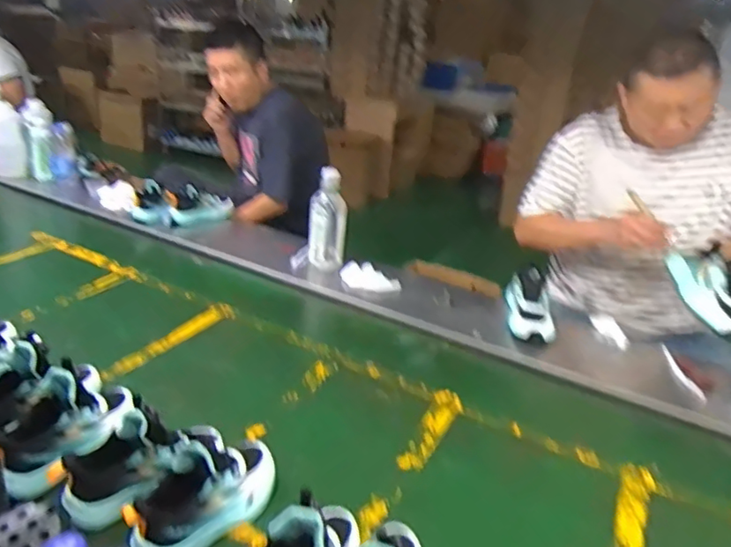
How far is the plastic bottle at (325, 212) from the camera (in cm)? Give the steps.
Edge pixels: (331, 166), (324, 271)
Actual span ≈ 26.0 cm
Apparent span = √((331 - 324)² + (271 - 166)²) = 105 px
Focal length ≈ 560 px
Depth = focal length × actual span / apparent span = 560 × 26.0 / 105 = 138.7 cm
